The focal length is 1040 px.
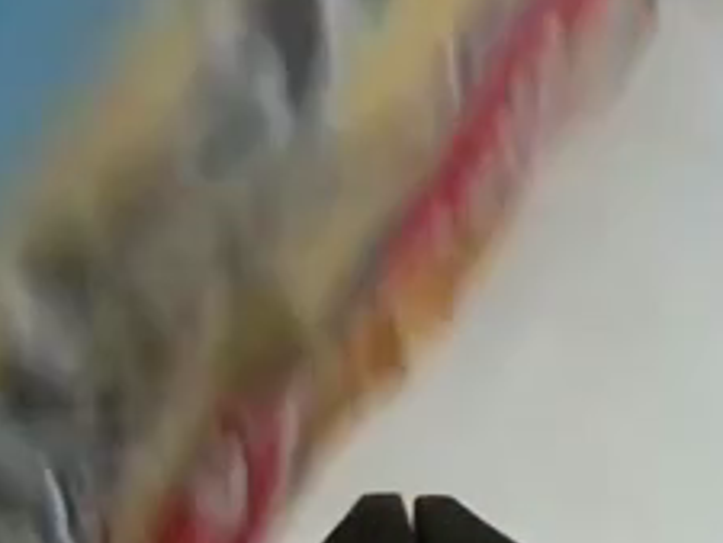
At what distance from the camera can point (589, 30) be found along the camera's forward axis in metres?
0.140

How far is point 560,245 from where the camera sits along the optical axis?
14.2 centimetres

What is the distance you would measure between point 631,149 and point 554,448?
0.041 metres

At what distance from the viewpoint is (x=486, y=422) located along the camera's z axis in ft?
0.462

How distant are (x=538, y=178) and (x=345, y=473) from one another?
4.7 centimetres

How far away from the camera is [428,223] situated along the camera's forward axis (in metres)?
0.139

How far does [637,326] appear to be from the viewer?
143 mm

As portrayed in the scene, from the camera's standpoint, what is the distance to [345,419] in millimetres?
140

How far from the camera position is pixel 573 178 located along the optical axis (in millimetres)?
142

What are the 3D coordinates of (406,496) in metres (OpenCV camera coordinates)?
(0.006, 0.031, 0.140)

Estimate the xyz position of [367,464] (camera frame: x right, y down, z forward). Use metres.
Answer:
(0.001, 0.026, 0.141)

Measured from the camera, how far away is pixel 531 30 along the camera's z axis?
13.9cm

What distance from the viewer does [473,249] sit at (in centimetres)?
14.1

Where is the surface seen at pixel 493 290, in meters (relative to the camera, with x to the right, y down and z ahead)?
(0.017, 0.003, 0.141)
